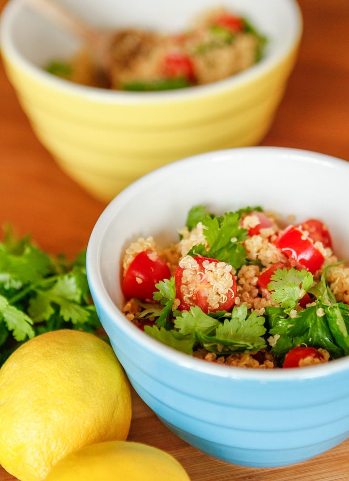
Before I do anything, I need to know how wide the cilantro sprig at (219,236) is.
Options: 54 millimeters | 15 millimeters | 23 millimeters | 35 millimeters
35 millimeters
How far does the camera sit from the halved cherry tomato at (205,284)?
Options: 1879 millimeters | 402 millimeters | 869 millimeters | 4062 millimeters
402 millimeters
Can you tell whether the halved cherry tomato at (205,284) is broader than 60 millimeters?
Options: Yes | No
No
